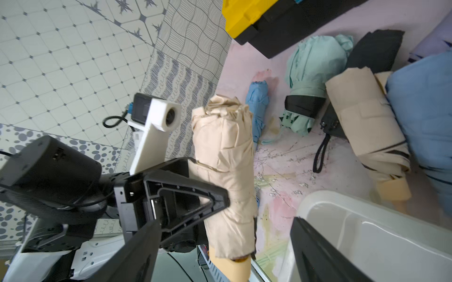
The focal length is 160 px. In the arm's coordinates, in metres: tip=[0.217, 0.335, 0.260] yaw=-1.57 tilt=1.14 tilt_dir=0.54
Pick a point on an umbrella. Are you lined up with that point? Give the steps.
Umbrella: pixel (225, 159)
Going straight down, the gripper lands at: (322, 222)
Gap right in the picture ≈ -0.023 m
Gap up in the picture ≈ 0.050 m
Picture right, in the arm's axes = (cos(yaw), sin(yaw)) = (cos(-1.57), sin(-1.57)) = (0.001, -1.000)
Picture up, in the arm's axes = (-sin(yaw), cos(yaw)) = (1.000, 0.001)
Move = gap right × picture right + gap up × picture up = -0.023 × (0.001, -1.000) + 0.050 × (1.000, 0.001) = (0.050, 0.023) m
Goal = tip + move = (0.217, 0.335) + (0.050, 0.023) = (0.267, 0.358) m
Length of the move = √(0.050² + 0.023²) = 0.055 m
Lined up (within 0.02 m)? 0.055 ≥ 0.02, so no
